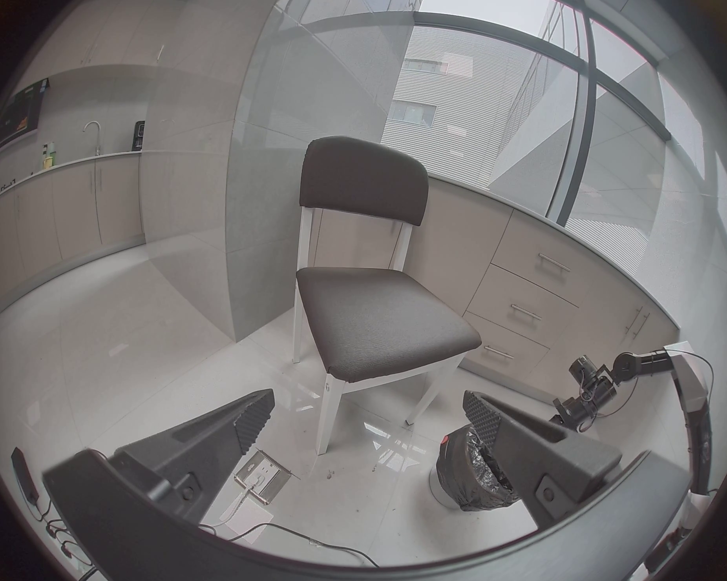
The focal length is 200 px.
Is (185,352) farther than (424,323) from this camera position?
Yes

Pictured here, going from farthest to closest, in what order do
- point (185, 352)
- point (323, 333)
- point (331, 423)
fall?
point (185, 352)
point (331, 423)
point (323, 333)

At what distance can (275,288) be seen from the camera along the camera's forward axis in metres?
0.883

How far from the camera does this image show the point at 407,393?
30.28 inches

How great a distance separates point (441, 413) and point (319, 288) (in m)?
0.699

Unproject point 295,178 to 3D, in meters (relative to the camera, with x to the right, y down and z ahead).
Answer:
(-0.262, -0.433, 0.706)

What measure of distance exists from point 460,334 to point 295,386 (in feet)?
1.941

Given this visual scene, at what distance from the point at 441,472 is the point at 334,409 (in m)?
0.340

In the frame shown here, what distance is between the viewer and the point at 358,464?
0.492 meters

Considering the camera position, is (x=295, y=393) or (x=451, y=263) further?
(x=451, y=263)

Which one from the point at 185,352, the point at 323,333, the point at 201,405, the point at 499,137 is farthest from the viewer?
the point at 499,137

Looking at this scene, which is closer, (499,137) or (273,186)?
(273,186)

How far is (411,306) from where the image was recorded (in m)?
0.472

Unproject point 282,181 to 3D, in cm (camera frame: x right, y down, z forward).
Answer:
(-29.3, -39.7, 65.9)

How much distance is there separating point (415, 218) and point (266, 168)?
1.677 ft

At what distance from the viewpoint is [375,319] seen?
0.394 m

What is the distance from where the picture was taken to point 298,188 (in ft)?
2.458

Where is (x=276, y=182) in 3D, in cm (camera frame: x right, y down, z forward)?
(-30.5, -38.3, 63.3)

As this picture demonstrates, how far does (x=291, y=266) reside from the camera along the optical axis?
0.929m

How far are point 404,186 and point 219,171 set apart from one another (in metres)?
0.547

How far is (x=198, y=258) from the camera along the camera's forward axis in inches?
26.28

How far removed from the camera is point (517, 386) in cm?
86.5

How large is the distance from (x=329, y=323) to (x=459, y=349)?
26.7 cm
